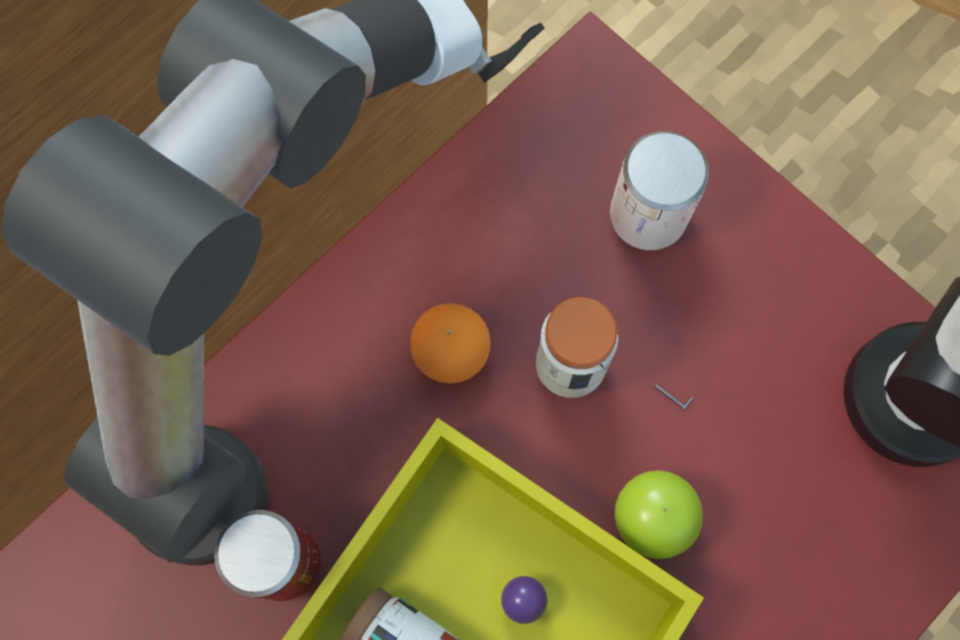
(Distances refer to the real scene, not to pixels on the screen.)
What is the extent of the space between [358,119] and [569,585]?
0.60 metres

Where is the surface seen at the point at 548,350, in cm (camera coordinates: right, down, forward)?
(5.7, 2.5, 91.5)

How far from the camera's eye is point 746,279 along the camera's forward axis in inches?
40.94

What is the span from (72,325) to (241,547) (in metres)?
0.39

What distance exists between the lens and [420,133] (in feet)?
4.79

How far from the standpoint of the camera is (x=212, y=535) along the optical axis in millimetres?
942

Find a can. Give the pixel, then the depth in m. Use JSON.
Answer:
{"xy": [267, 557], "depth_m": 0.852}

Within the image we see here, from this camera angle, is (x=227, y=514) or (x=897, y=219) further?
(x=897, y=219)

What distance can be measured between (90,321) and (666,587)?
0.50 m

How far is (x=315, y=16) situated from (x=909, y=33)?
1.43 metres

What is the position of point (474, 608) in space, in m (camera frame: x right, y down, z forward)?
(-0.005, 0.249, 0.956)

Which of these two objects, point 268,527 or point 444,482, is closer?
point 268,527

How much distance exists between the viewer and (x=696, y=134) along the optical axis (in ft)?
3.54

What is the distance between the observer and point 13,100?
31.81 inches

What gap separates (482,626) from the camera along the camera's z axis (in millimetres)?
952

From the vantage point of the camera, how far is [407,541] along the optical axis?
0.97 metres

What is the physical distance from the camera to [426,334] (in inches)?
37.91

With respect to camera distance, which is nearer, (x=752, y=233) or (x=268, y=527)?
(x=268, y=527)
